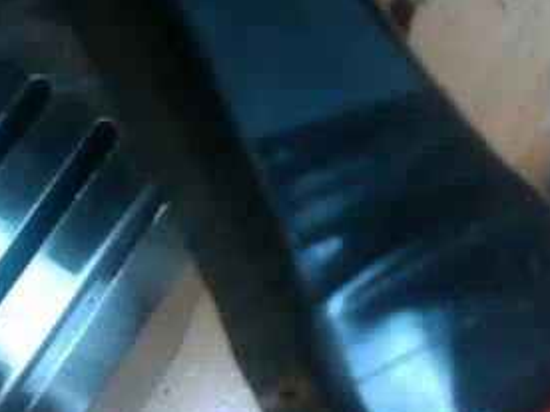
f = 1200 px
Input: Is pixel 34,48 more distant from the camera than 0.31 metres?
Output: no
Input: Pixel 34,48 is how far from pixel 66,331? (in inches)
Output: about 2.3 inches
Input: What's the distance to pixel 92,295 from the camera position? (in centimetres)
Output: about 23.6 centimetres
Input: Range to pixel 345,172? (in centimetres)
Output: about 10.5 centimetres
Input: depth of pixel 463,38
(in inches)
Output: about 13.3 inches
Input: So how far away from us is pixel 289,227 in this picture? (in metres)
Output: about 0.103 metres
